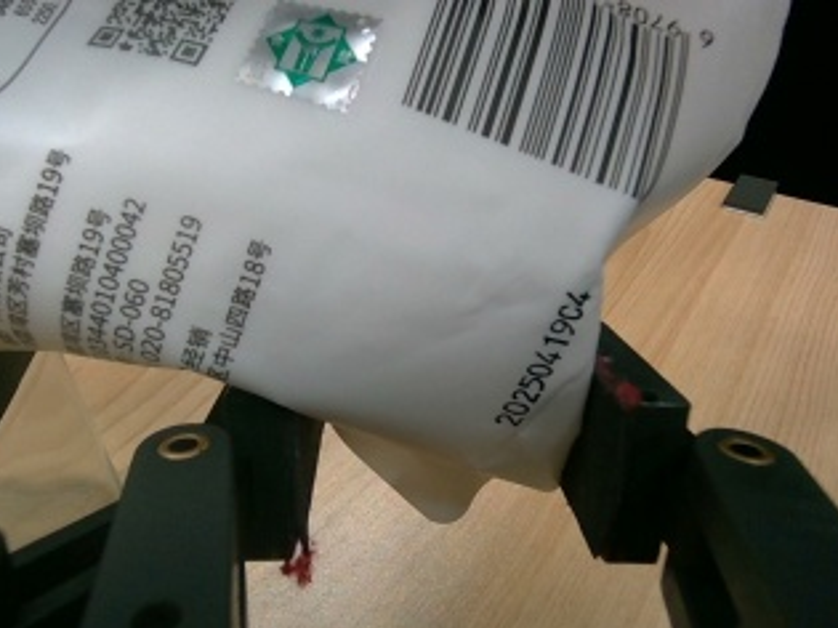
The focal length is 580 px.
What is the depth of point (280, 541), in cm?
6.9
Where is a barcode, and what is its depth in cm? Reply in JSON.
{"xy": [155, 27], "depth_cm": 6.0}
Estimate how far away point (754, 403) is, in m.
0.20
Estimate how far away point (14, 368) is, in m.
0.10
